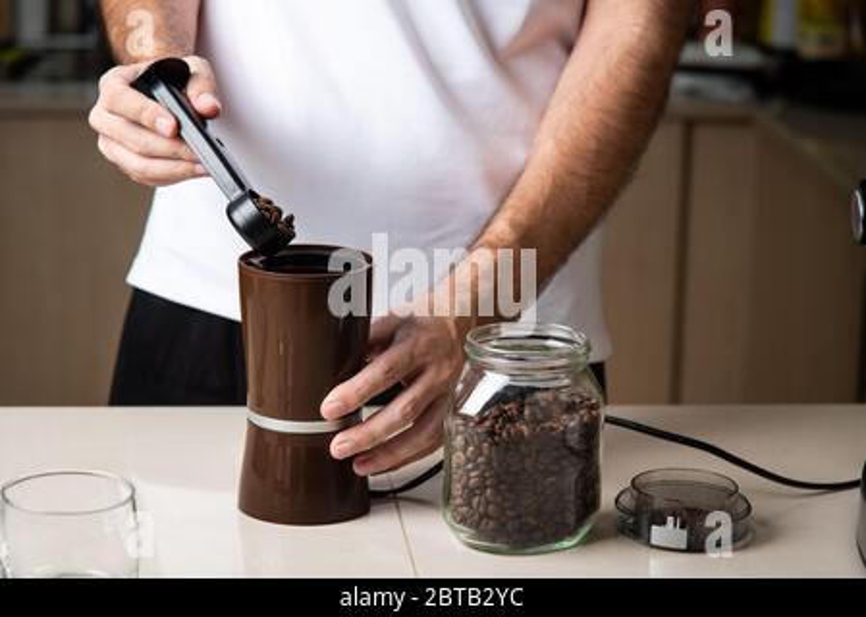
**From this vantage point, how far off is the glass jar at (x=523, y=440)?
A: 1.62 m
B: 0.77 m**
A

**From this vantage point, how far off is the black pants at (x=186, y=355)?
A: 2.10 m
B: 0.98 m
C: 4.53 m**
A

**Sanity check: how long is the glass jar at (x=523, y=440) really?
A: 0.30 m
B: 0.14 m**
B

**Tell me how wide the glass jar at (x=523, y=440) is.
A: 0.10 m
B: 0.40 m
C: 0.83 m
D: 0.20 m**
A

**I want to know how far the black pants at (x=186, y=355) is from the glass jar at (x=523, y=440).
A: 0.24 m
B: 0.36 m
C: 0.82 m
D: 0.55 m**
D

